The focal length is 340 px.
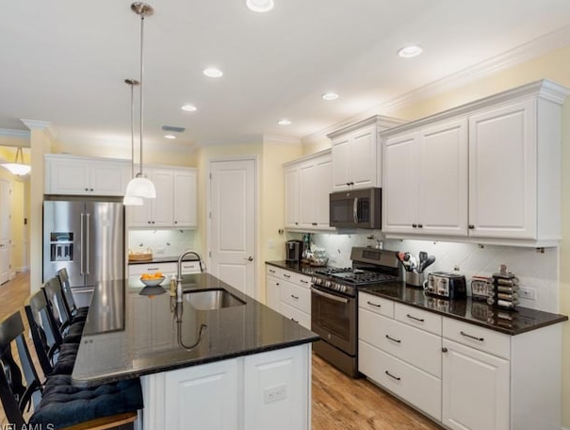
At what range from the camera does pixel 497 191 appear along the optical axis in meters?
2.35

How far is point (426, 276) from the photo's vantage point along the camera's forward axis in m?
3.19

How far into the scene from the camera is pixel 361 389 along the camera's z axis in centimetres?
304

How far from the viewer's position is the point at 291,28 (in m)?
2.23

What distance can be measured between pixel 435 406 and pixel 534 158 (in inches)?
72.4

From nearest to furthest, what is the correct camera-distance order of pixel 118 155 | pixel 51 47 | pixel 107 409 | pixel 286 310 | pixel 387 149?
pixel 107 409, pixel 51 47, pixel 387 149, pixel 286 310, pixel 118 155

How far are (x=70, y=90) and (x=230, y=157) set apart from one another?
7.61 ft

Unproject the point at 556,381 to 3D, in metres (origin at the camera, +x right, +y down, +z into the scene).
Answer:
(1.80, 1.10, 2.25)

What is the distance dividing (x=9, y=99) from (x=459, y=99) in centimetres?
437

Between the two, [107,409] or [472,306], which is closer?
[107,409]

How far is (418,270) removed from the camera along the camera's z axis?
3.21 meters

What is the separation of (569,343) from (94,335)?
293 centimetres

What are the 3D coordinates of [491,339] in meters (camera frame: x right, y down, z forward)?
(1.27, 0.76, 2.10)

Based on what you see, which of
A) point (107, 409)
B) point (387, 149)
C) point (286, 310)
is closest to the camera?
point (107, 409)

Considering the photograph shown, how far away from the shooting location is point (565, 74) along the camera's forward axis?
2.30m

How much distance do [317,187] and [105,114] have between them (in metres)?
2.71

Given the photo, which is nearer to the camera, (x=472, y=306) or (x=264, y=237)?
(x=472, y=306)

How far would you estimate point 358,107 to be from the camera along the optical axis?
379 centimetres

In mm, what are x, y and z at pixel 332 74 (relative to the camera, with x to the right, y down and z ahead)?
(407, -1219, 2935)

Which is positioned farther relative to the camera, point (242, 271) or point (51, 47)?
point (242, 271)

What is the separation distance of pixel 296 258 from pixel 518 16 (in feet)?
12.0

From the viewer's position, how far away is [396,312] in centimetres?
279

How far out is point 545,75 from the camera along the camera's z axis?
2.39m
